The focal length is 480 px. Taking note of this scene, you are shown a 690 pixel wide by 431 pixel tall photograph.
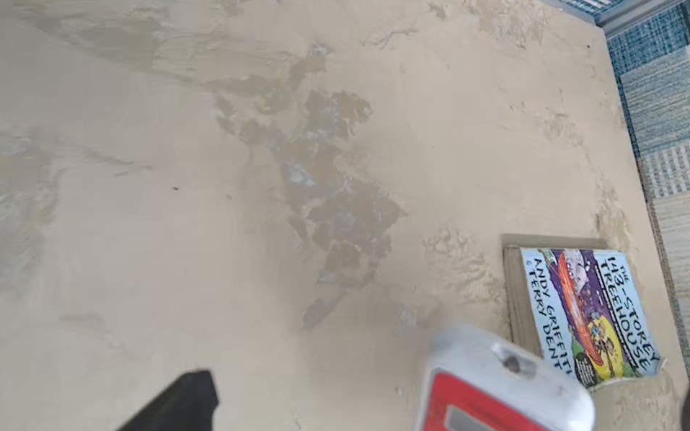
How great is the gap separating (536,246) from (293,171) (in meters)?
0.273

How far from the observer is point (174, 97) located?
0.334 m

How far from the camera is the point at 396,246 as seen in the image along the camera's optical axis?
1.315 feet

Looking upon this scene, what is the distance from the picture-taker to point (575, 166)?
1.840 ft

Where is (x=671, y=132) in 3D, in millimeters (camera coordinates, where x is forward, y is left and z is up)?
(642, -492, 112)

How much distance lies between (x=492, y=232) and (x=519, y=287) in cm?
5.4

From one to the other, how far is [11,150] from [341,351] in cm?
21.9

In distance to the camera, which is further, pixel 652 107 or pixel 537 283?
pixel 652 107

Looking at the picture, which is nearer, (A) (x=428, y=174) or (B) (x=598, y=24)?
(A) (x=428, y=174)

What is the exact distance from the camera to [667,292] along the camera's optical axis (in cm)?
61.8

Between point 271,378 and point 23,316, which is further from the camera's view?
point 271,378

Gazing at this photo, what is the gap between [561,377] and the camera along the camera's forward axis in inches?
5.79

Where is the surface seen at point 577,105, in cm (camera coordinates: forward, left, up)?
(59.2, -31.2, 13.6)

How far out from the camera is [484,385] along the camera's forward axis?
0.153 m

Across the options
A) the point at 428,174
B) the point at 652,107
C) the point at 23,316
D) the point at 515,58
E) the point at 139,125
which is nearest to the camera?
the point at 23,316

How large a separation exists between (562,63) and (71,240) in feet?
1.826

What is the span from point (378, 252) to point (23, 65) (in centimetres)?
24.4

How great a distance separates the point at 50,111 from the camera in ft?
0.986

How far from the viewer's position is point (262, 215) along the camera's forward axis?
0.351m

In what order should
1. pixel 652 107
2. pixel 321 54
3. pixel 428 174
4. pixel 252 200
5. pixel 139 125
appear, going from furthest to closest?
pixel 652 107, pixel 428 174, pixel 321 54, pixel 252 200, pixel 139 125

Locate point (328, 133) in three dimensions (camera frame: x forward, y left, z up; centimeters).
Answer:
(38.7, 1.1, 6.2)

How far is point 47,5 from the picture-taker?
30.7cm

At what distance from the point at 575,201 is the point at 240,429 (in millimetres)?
414
